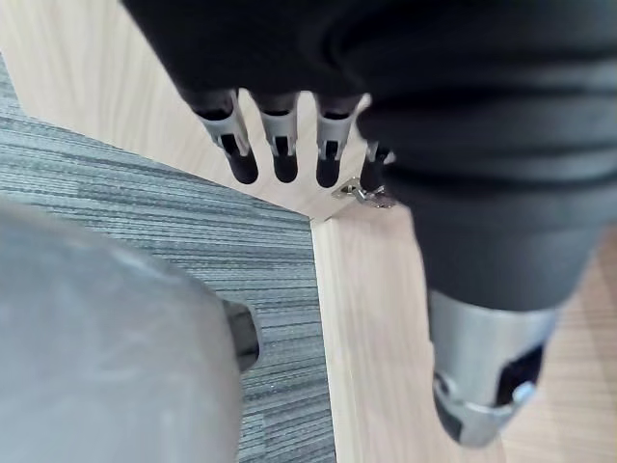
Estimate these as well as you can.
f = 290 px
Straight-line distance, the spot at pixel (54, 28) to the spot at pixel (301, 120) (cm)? 20.9 centimeters
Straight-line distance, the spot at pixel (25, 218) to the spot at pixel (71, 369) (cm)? 6.7 centimeters
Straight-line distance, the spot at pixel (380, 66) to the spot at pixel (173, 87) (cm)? 29.5 centimeters
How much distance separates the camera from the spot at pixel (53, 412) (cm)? 8.0 centimeters
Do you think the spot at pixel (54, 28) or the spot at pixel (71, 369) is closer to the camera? The spot at pixel (71, 369)
